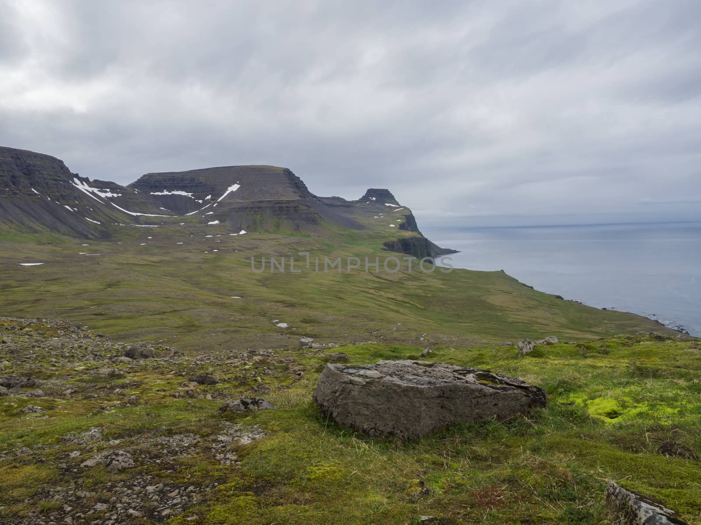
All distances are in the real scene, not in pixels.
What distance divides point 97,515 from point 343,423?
7.65m

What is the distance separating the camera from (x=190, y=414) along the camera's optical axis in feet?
50.7

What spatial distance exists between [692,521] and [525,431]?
268 inches

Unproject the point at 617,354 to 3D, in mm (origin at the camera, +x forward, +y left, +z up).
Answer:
(26938, -19514, -6707)

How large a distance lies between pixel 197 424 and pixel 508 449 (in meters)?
11.1

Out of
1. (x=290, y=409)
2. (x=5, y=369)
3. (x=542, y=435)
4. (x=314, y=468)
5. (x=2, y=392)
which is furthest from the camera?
(x=5, y=369)

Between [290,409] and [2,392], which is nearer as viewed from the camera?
[290,409]

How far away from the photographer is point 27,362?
92.1ft

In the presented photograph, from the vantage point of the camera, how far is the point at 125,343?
46438mm

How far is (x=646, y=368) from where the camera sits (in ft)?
60.8

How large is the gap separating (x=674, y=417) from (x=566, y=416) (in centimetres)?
321

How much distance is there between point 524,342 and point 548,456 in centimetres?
2156

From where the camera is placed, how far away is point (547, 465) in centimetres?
934

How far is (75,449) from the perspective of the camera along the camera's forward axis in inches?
455

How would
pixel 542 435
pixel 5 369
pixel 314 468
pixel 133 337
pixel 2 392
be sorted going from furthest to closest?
pixel 133 337 → pixel 5 369 → pixel 2 392 → pixel 542 435 → pixel 314 468

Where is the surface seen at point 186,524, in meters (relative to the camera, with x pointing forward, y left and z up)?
(8.07, 3.58, -5.74)

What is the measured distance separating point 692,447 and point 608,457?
99.6 inches

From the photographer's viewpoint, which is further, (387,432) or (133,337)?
(133,337)

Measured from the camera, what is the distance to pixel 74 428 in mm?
13148

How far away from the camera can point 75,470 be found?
1028 centimetres

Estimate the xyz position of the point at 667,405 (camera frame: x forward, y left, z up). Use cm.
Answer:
(1341, -1151, -522)

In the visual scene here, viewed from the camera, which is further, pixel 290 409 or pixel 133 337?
pixel 133 337

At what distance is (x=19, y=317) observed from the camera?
62625 mm
